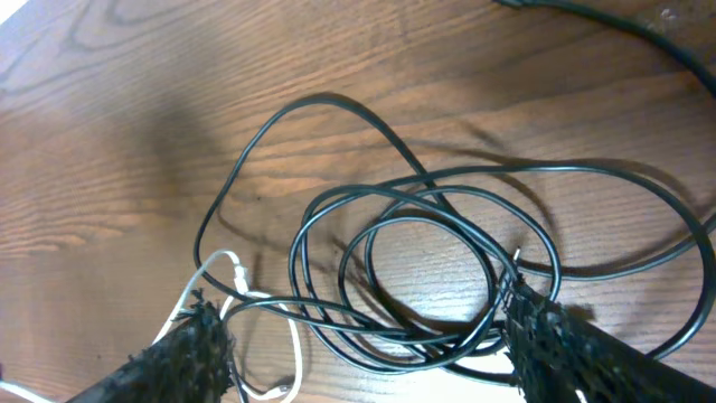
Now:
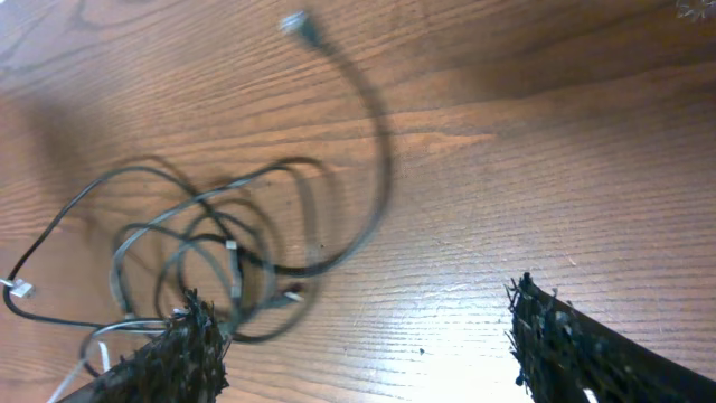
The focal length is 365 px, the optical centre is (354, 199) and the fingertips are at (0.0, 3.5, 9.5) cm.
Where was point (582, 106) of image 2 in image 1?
[557, 116]
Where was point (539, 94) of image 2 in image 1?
[515, 106]
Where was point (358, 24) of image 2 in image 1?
[340, 41]
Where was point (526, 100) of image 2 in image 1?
[503, 111]
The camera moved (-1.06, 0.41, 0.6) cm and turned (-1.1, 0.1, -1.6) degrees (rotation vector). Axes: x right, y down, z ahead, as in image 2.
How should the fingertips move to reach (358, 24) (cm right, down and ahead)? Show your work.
Match in image 1: (340, 41)
Lens distortion: small
Without the rotation = (340, 41) rotated by (1.1, -0.1, 1.6) degrees = (344, 32)
Disparity in x = 344 - 358 = -14 px
Pixels from centre = 344 - 354 = -10 px
Depth = (focal length · move right - pixels from centre · move ahead) / disparity = (365 · (-1.06) - (-10) · 0.6) / (-14) = (-386.9 - (-6)) / (-14) = -380.9 / (-14) = 27.2 cm
Right of the camera ≈ 0.3 cm
Down from the camera ≈ -13.2 cm
From the fingertips = (right, down, depth) - fingertips = (0.3, -13.2, 27.2) - (0.0, 3.5, 9.5) = (0.3, -16.7, 17.7) cm
Between the fingers? no
